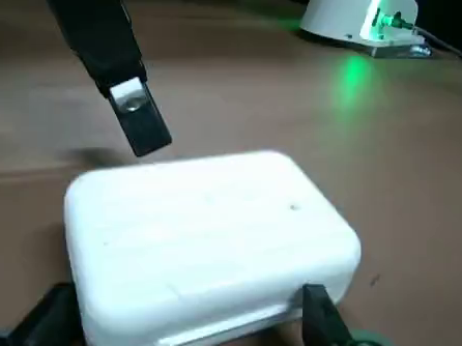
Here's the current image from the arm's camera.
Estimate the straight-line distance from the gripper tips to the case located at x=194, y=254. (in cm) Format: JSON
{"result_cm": 3.0}
